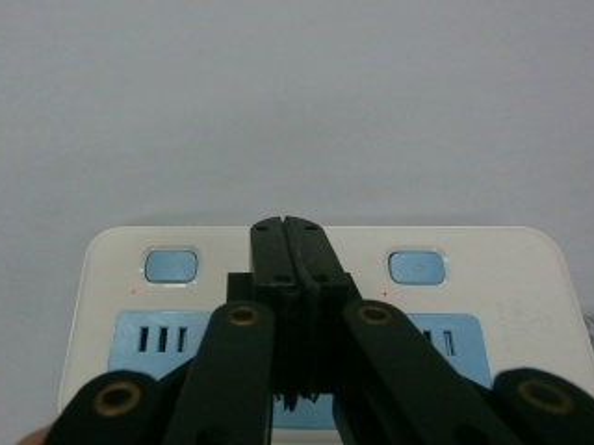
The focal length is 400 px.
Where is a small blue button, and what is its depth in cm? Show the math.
Position in the image: (416, 266)
Edges: (390, 267), (444, 267)
Span in pixels = 444 - 390 = 54 px
True span ≈ 1.8 cm
Depth = focal length · true span / span in pixels = 400 · 1.8 / 54 = 13.3 cm
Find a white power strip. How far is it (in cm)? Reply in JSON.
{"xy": [500, 282], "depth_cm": 13.2}
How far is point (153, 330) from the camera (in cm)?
13.1
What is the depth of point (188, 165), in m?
0.19
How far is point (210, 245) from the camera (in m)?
0.14
